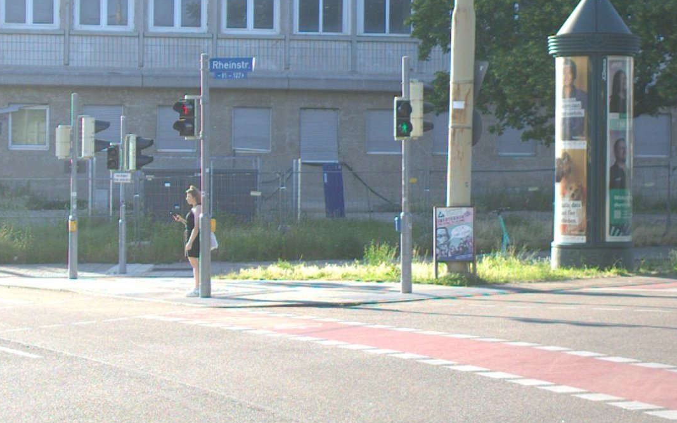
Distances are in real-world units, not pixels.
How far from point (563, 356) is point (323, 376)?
265cm

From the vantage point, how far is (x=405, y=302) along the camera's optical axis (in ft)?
95.0

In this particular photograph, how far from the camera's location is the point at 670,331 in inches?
900

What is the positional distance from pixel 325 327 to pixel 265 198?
32.0 m

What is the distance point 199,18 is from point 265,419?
2117 inches

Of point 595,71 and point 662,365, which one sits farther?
point 595,71

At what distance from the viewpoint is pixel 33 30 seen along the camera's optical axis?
66.7m

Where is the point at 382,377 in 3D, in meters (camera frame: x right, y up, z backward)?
(0.37, -1.36, -18.04)

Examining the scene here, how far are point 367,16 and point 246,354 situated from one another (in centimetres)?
4900

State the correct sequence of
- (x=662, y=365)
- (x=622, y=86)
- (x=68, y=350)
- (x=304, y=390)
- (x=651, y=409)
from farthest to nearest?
(x=622, y=86) > (x=68, y=350) > (x=662, y=365) > (x=304, y=390) > (x=651, y=409)

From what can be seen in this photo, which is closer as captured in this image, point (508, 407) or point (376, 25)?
point (508, 407)

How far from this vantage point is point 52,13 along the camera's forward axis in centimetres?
6706

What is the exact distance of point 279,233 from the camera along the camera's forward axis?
52104 millimetres

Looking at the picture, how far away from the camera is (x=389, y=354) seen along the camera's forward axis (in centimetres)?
2004

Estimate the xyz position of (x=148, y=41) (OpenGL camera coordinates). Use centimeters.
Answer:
(-589, 523, -6732)

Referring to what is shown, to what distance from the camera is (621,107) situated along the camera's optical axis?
40.1 metres

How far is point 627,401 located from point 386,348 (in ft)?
17.0

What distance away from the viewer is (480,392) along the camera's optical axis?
16525mm

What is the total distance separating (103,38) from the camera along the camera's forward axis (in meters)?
67.0

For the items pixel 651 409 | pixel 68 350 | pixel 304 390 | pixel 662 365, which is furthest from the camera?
pixel 68 350

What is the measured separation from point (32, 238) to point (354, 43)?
19.5 m

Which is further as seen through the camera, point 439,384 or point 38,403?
point 439,384

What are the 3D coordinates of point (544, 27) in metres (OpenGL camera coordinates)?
(5.15, 4.54, -54.31)
